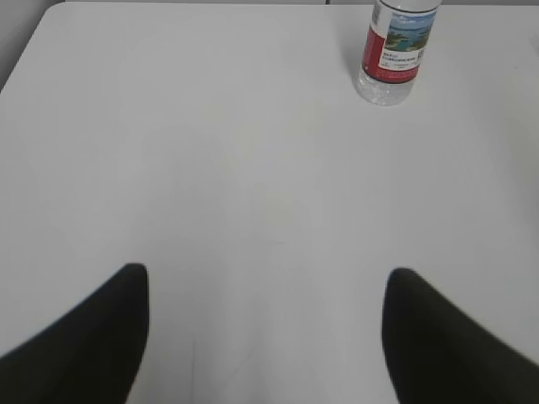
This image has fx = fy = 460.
the bottle lateral position vs fingertips (mm): 139 right
vertical error from the tool axis to the bottle, wrist view (mm): 65 up
